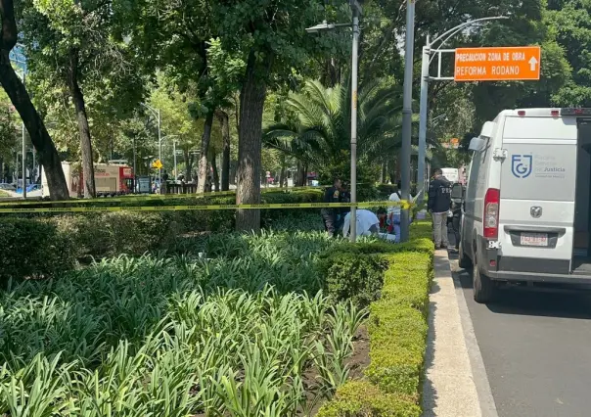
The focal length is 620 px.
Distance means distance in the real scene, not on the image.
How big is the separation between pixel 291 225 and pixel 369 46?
15.0 m

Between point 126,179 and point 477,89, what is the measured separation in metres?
32.5

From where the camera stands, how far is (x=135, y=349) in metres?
4.90

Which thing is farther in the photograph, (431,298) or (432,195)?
(432,195)

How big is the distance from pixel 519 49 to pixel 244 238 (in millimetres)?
12478

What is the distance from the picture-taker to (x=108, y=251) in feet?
33.9

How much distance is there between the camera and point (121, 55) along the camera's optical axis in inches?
696

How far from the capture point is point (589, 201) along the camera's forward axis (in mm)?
9438

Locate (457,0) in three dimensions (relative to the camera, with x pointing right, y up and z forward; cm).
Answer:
(728, 935, 2792)

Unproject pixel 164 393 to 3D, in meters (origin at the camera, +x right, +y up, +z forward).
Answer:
(-0.77, -1.08, 3.64)

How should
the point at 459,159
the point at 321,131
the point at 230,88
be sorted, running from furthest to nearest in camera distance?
the point at 459,159 → the point at 321,131 → the point at 230,88

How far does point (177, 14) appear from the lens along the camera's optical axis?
1441cm

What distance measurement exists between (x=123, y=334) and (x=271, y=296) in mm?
1926

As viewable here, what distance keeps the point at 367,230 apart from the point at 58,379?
27.9 feet

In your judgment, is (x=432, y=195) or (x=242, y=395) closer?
(x=242, y=395)

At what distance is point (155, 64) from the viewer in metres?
16.8

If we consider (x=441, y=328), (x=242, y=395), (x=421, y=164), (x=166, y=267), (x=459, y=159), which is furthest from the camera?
(x=459, y=159)

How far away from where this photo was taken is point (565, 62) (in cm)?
3177

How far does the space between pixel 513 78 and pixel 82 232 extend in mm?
14789

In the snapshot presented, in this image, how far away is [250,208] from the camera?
1213 cm

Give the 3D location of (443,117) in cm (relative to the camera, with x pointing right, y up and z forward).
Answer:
(1146, 700, 4803)

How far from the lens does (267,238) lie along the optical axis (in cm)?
1105

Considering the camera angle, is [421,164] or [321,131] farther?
[321,131]
